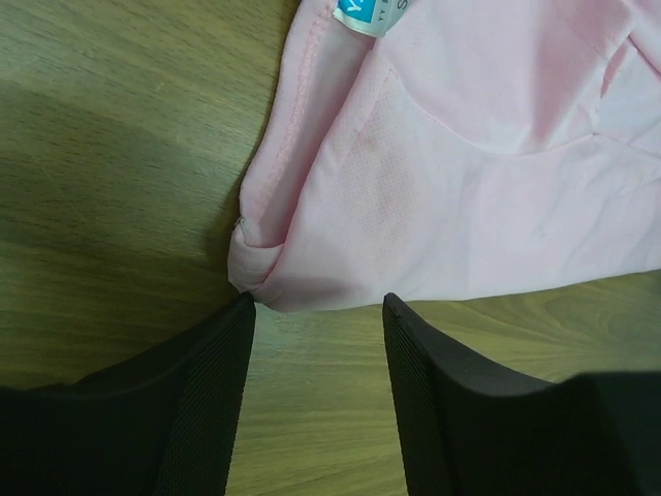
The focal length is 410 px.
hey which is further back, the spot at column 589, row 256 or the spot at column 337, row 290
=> The spot at column 589, row 256.
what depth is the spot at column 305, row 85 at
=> 14.3 cm.
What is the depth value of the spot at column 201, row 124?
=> 12.8 cm.
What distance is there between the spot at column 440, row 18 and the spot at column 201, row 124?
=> 10.7 cm.
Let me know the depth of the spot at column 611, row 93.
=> 28.8 cm.
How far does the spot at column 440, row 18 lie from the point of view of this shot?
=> 16.2 cm.
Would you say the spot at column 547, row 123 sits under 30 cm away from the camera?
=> Yes.
